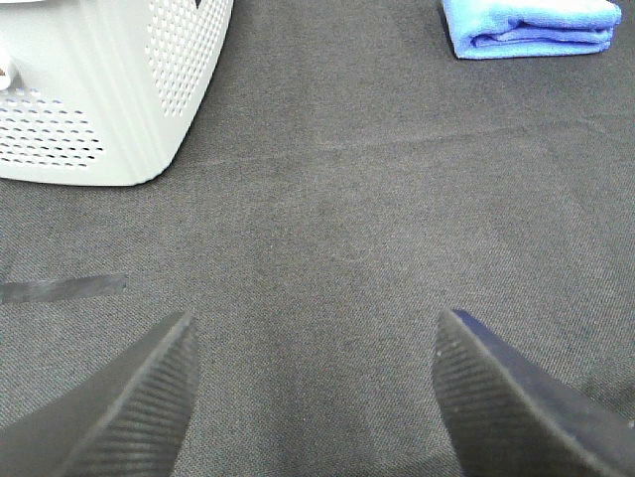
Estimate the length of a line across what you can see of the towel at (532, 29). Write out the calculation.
True size ≈ 16.3 cm
Edge pixels: (449, 29), (612, 29)
Size in pixels = 612 - 449 = 163 px
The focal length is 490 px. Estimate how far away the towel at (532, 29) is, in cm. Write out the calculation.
Depth = focal length * true size / size in pixels = 490 * 16.3 / 163 = 49.0 cm
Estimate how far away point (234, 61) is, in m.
0.51
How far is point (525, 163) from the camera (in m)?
0.45
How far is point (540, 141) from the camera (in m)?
0.46
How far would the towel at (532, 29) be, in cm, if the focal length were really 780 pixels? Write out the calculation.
Depth = focal length * true size / size in pixels = 780 * 16.3 / 163 = 78.0 cm
